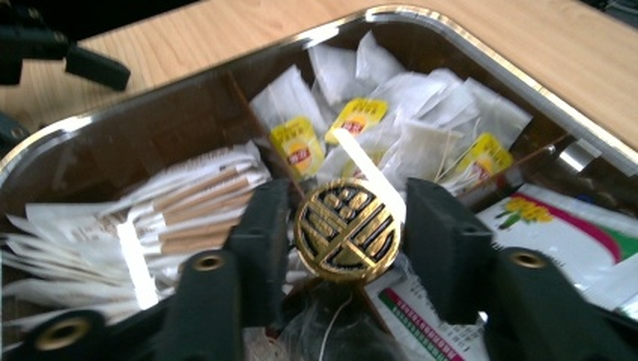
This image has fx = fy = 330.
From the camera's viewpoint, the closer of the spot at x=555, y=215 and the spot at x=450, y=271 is the spot at x=450, y=271.
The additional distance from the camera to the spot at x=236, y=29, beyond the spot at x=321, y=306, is 7.5 inches.
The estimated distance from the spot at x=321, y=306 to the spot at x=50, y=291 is 4.1 inches.
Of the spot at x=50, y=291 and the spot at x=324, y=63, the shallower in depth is the spot at x=50, y=291.
